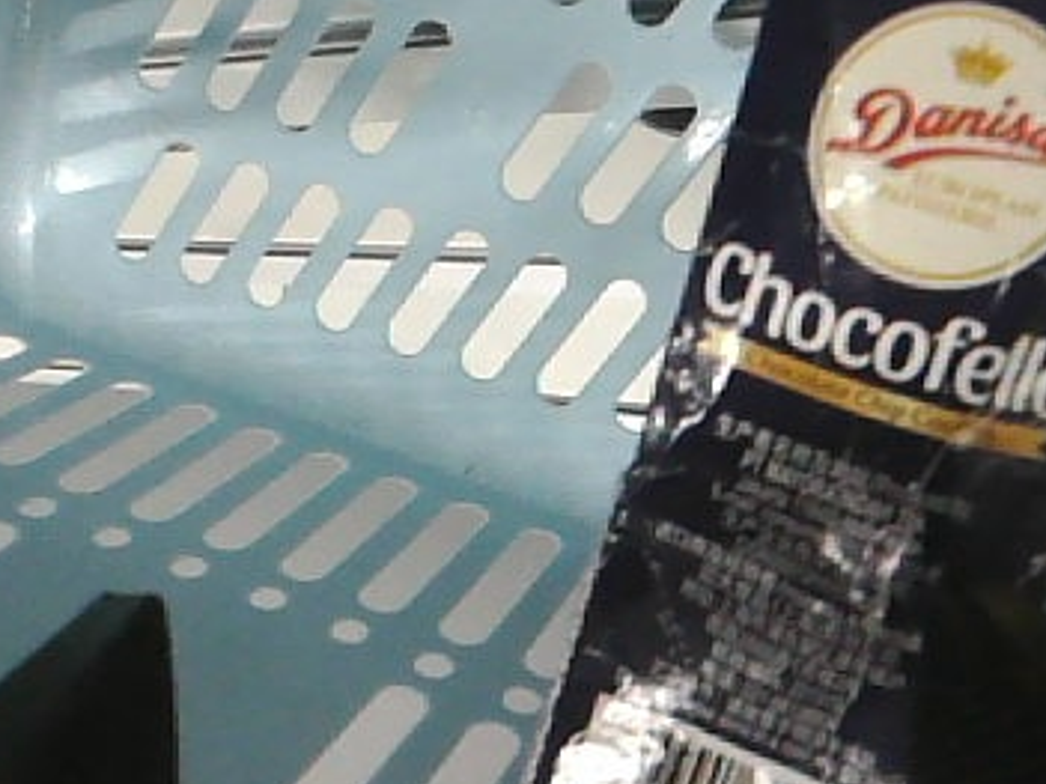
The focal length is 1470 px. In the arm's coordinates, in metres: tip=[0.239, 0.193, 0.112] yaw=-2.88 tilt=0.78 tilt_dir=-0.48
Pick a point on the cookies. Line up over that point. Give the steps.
Cookies: at (895, 526)
Going straight down, the gripper lands at: (664, 673)
Gap right in the picture ~ 0.021 m
Gap up in the picture ~ 0.014 m
Picture right, in the arm's axes = (cos(yaw), sin(yaw)) = (cos(-2.88), sin(-2.88)) = (-0.966, -0.259)
Picture up, in the arm's axes = (-sin(yaw), cos(yaw)) = (0.259, -0.966)
Move = gap right * picture right + gap up * picture up = 0.021 * (-0.966, -0.259) + 0.014 * (0.259, -0.966) = (-0.017, -0.019) m
Goal = tip + move = (0.239, 0.193) + (-0.017, -0.019) = (0.222, 0.174) m
Length of the move = sqrt((-0.017)**2 + (-0.019)**2) = 0.025 m
Lined up before the move (within 0.02 m)? 0.025 >= 0.02, so no
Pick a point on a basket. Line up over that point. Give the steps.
Basket: at (34, 409)
Going straight down, the gripper lands at: (664, 673)
Gap right in the picture ~ -0.194 m
Gap up in the picture ~ 0.034 m
Picture right, in the arm's axes = (cos(yaw), sin(yaw)) = (cos(-2.88), sin(-2.88)) = (-0.966, -0.259)
Picture up, in the arm's axes = (-sin(yaw), cos(yaw)) = (0.259, -0.966)
Move = gap right * picture right + gap up * picture up = -0.194 * (-0.966, -0.259) + 0.034 * (0.259, -0.966) = (0.196, 0.017) m
Goal = tip + move = (0.239, 0.193) + (0.196, 0.017) = (0.435, 0.210) m
Length of the move = sqrt(0.196**2 + 0.017**2) = 0.197 m
Lined up before the move (within 0.02 m)? 0.197 >= 0.02, so no
